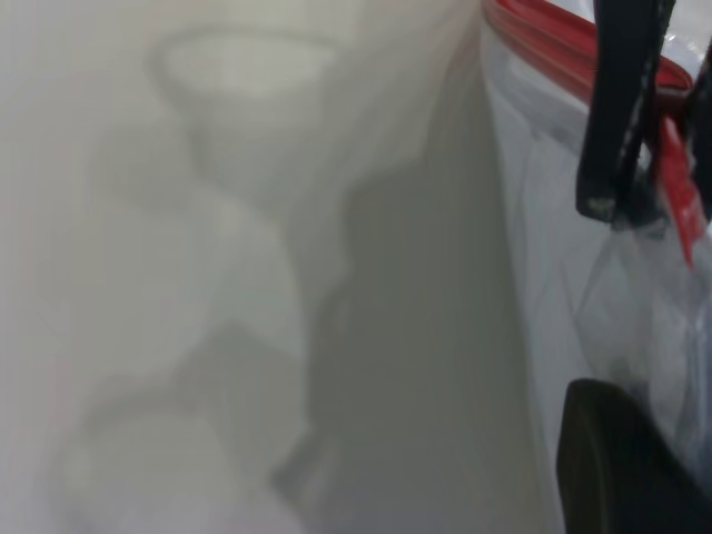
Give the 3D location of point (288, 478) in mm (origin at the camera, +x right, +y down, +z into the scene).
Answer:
(-24, 65, 216)

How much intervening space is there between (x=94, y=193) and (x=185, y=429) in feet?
0.30

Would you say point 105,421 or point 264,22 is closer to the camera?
point 105,421

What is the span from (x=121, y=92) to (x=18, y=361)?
11.0 cm

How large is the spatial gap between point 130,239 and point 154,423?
2.57 inches

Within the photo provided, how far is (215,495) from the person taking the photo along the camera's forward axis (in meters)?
0.21

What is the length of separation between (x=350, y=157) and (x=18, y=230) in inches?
4.92

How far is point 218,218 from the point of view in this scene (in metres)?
0.25

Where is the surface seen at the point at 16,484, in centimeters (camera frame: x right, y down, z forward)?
(-9.8, 6.0, 19.5)

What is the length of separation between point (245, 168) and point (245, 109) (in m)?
0.03

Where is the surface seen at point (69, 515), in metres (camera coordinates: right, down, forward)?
(-0.084, 0.069, 0.196)

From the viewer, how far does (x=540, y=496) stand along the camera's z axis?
23.5 centimetres

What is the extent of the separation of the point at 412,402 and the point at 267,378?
0.168 feet

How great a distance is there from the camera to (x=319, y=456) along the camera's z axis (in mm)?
222

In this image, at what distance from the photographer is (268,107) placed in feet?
0.91

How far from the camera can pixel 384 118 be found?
0.956ft

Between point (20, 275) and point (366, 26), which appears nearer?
point (20, 275)

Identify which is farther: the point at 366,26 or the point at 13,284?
the point at 366,26

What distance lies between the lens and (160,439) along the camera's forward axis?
0.695 ft

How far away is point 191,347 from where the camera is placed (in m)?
0.23

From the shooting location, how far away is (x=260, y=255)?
24.9cm
